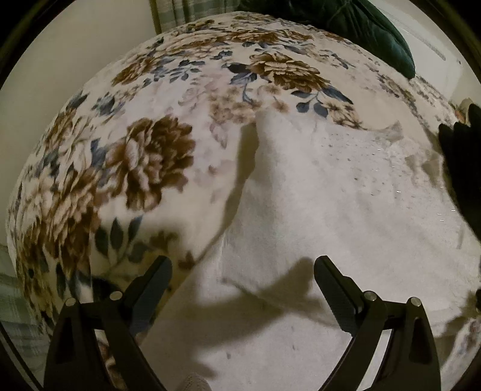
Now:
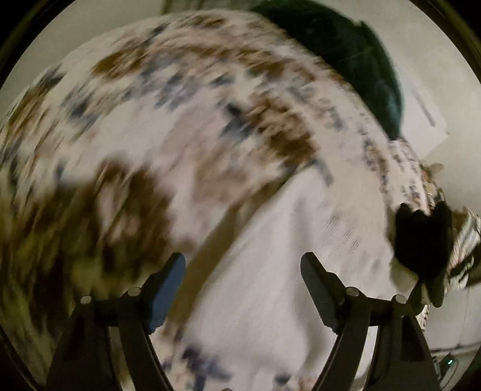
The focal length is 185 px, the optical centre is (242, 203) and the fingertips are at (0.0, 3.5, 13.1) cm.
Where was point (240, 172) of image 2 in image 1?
[253, 100]
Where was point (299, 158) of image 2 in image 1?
[311, 85]
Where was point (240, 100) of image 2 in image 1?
[242, 60]
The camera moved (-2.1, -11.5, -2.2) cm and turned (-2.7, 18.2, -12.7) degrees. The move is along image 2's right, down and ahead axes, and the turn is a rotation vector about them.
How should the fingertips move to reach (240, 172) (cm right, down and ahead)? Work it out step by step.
Match in image 1: (253, 100)
Lens distortion: too large to triangulate
Depth by eye ≈ 24.6 cm
Right of the camera = (x − centre x) × depth ÷ focal length = (240 − 242) × 24.6 ÷ 185 = -0.3 cm
Down from the camera = (y − centre y) × depth ÷ focal length = (172 − 203) × 24.6 ÷ 185 = -4.1 cm
From the fingertips = (right, down, depth) − fingertips = (-0.3, -4.1, 24.6) − (0.0, 3.5, 13.1) = (-0.3, -7.6, 11.5) cm
Between the fingers? no
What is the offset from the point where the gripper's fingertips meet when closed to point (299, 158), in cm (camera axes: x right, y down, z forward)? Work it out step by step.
Match in image 1: (311, 85)
Lens distortion: too large to triangulate
Depth by eye ≈ 30.0 cm
Right of the camera ≈ 9.9 cm
Down from the camera ≈ -7.7 cm
From the fingertips = (right, down, depth) − fingertips = (9.9, -7.7, 30.0) − (0.0, 3.5, 13.1) = (9.9, -11.2, 16.9) cm
Between the fingers? no
